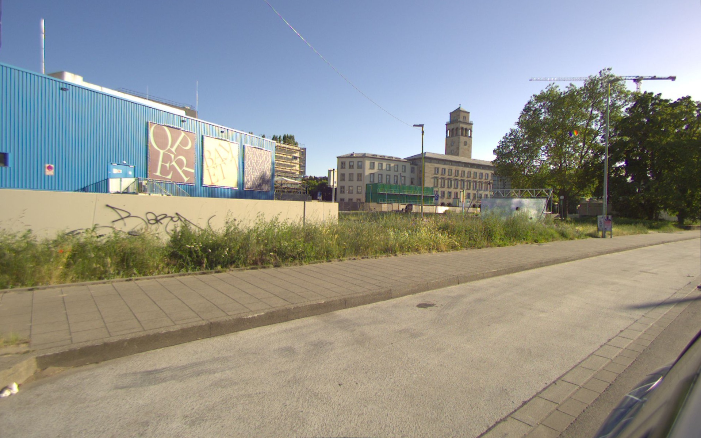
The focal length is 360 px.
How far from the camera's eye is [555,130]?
175ft

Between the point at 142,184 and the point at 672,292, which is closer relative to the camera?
the point at 672,292

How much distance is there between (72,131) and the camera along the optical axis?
75.9ft

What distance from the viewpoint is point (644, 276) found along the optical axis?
8.92m

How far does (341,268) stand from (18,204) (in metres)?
5.90

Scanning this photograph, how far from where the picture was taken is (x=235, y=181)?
36172mm

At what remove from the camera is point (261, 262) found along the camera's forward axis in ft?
24.5

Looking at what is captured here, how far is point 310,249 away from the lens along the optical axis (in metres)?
7.97

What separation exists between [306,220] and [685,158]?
4776 cm

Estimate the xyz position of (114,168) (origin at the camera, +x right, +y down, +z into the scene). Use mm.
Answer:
(-16389, -3157, 25648)

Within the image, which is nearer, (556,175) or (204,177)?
(204,177)

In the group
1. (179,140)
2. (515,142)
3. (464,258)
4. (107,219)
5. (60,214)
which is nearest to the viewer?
(60,214)

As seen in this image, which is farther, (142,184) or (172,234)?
(142,184)

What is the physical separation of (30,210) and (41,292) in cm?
247

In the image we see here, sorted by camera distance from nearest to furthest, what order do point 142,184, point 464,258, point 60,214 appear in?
point 60,214 < point 464,258 < point 142,184

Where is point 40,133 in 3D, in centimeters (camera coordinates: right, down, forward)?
(-1824, -466, 2164)

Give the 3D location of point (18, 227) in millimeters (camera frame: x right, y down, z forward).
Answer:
(-5789, 212, 6408)

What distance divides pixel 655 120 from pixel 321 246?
55570mm

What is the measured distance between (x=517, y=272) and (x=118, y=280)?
27.0 ft

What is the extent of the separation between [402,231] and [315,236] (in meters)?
3.62

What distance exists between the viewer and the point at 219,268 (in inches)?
262

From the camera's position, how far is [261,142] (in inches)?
1558

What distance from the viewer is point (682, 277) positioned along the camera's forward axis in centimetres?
888
